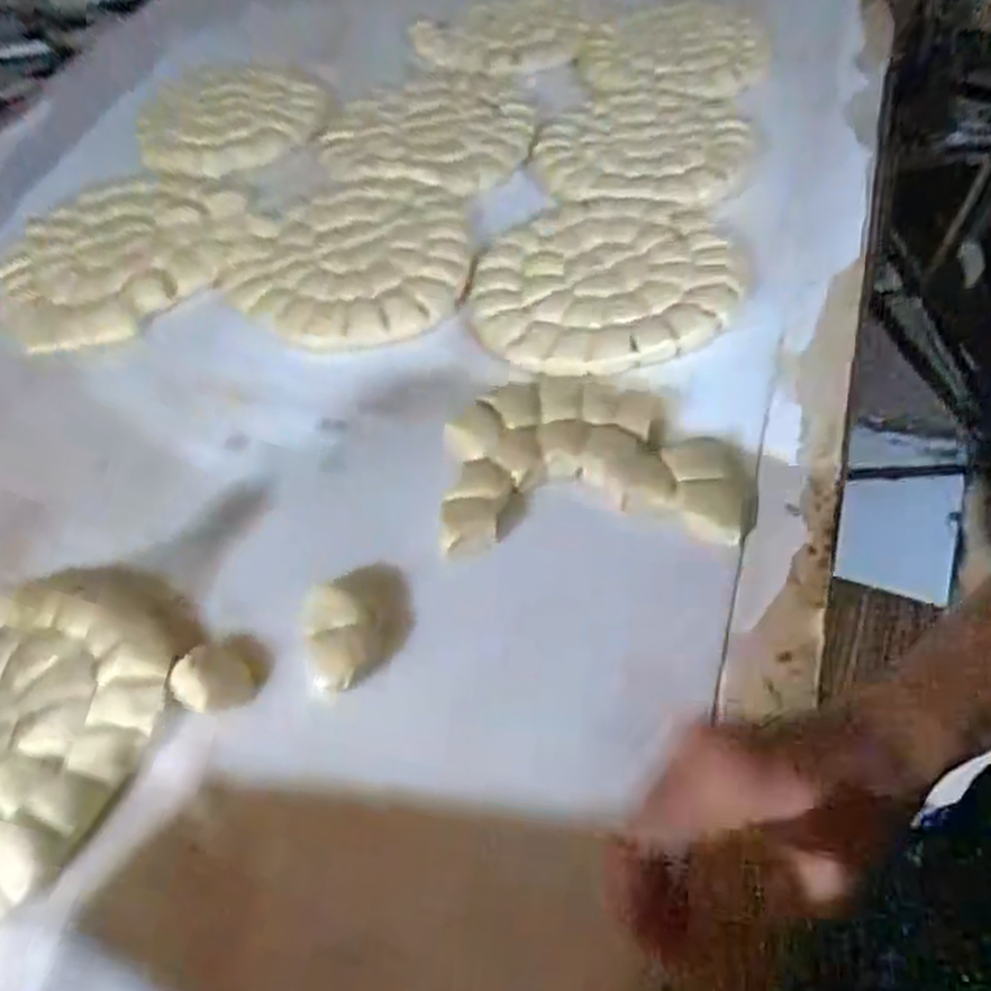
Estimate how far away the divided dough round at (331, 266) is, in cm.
91.8
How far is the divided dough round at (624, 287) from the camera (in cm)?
86.0
